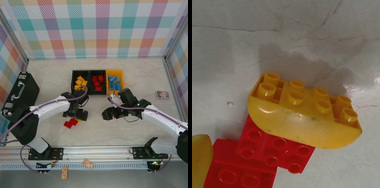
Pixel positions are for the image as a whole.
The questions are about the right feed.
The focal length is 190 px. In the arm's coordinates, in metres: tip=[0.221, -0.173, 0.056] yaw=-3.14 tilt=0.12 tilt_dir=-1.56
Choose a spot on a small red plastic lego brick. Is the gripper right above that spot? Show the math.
Small red plastic lego brick: at (275, 150)
Spot straight below the gripper: (302, 132)
Offset right in the image ≈ -0.018 m
Offset up in the image ≈ -0.024 m
Image right, in the arm's axes = (cos(yaw), sin(yaw)) = (cos(-3.14), sin(-3.14)) = (-1.000, -0.002)
Image up, in the arm's axes = (-sin(yaw), cos(yaw)) = (0.002, -1.000)
Move = offset right × image right + offset up × image up = -0.018 × (-1.000, -0.002) + (-0.024) × (0.002, -1.000) = (0.018, 0.024) m
Target = tip + move = (0.221, -0.173) + (0.018, 0.024) = (0.239, -0.149) m
Distance to move = √(0.018² + 0.024²) = 0.030 m
Lined up (within 0.02 m)? 0.030 ≥ 0.02, so no
